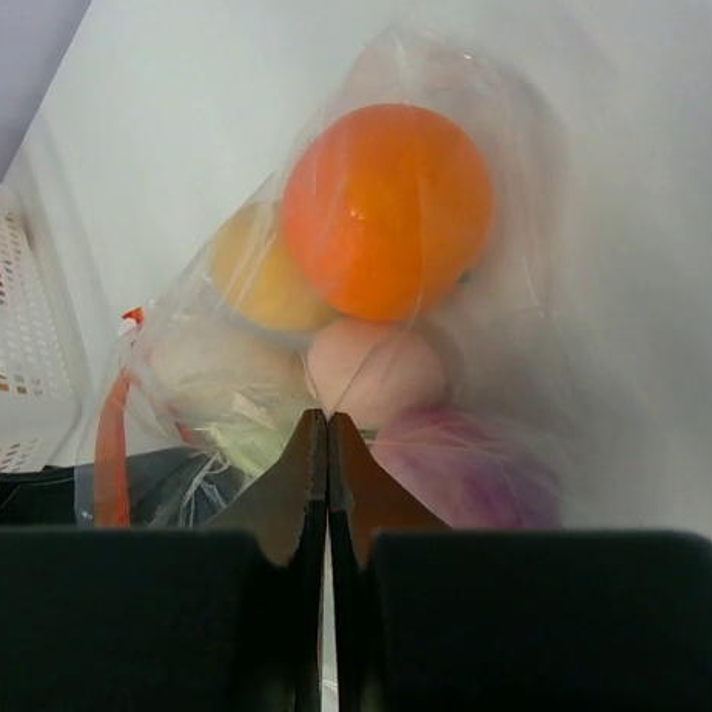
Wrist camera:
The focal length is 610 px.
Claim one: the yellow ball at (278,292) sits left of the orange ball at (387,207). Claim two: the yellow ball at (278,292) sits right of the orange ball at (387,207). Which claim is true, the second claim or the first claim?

the first claim

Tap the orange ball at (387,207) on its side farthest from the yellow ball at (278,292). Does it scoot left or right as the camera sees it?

left

